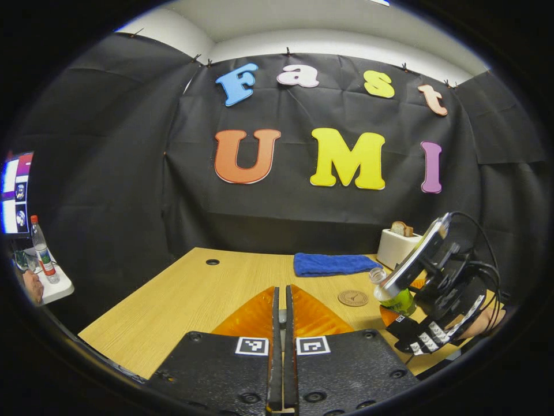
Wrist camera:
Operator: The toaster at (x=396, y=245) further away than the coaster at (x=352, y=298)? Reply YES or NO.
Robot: YES
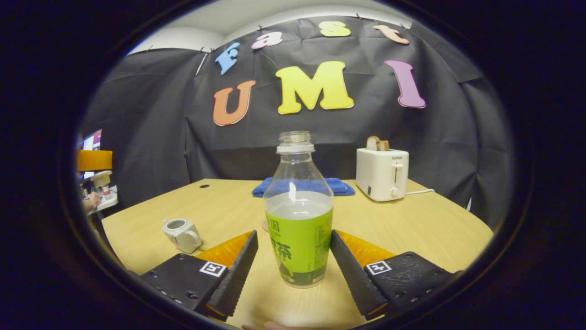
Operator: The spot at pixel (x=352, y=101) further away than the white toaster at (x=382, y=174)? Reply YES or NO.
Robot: YES
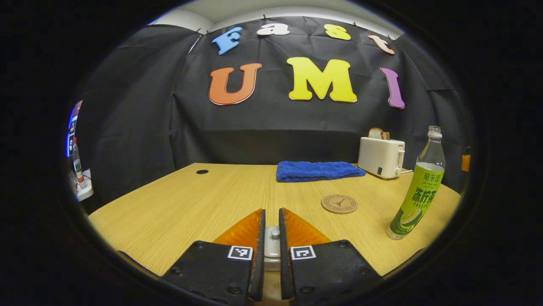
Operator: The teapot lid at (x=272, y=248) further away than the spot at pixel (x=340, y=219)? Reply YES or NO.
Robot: NO
